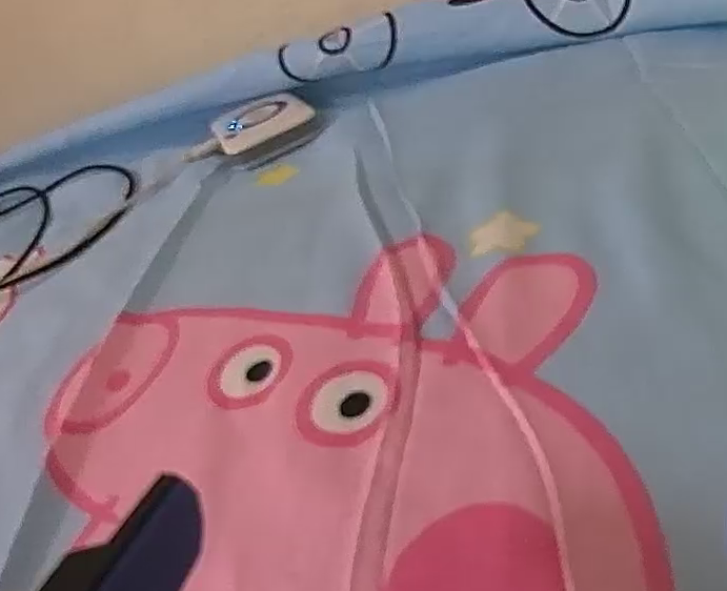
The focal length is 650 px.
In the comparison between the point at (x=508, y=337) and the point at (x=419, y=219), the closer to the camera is the point at (x=508, y=337).
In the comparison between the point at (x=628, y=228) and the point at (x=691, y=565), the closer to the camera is the point at (x=691, y=565).
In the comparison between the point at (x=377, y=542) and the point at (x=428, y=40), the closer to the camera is the point at (x=377, y=542).
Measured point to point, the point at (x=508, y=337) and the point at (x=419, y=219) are eighty-four millimetres apart.
